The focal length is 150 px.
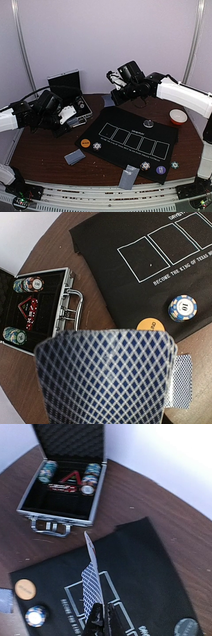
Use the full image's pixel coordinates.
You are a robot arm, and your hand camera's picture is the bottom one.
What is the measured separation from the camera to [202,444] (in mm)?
264

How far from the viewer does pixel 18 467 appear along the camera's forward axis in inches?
18.27

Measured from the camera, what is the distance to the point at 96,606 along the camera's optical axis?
0.084 m

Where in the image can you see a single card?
(91, 583)

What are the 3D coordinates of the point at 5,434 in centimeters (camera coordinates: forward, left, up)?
(41.8, 40.0, 38.3)

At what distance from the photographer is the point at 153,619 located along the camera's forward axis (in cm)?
28.3

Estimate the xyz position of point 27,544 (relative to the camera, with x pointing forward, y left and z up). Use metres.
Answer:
(0.346, 0.200, -0.037)

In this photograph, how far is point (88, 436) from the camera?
0.348m

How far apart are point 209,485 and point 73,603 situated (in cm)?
45.4

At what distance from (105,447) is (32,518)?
0.884 ft

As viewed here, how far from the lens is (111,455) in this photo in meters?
0.475

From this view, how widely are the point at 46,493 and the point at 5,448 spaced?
34.5 centimetres

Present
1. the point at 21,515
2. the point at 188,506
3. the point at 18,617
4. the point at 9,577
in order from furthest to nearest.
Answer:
1. the point at 188,506
2. the point at 21,515
3. the point at 9,577
4. the point at 18,617

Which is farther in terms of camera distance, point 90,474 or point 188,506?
point 188,506

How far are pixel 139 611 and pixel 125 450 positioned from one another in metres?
0.453

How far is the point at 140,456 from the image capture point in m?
0.415

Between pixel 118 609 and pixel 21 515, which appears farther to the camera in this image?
pixel 21 515

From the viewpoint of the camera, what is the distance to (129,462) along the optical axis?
46.0 cm
